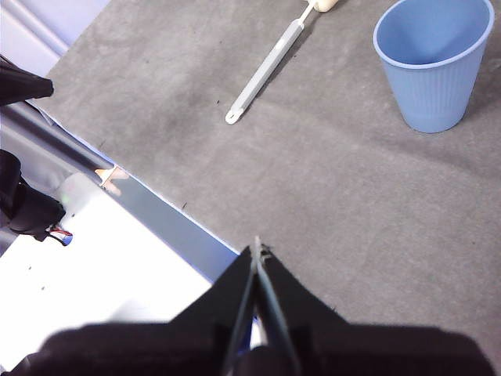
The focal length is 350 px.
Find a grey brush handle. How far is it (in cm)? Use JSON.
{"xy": [296, 27], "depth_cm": 47.6}
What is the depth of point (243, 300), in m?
0.09
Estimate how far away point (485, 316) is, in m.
0.27
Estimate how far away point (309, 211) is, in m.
0.36
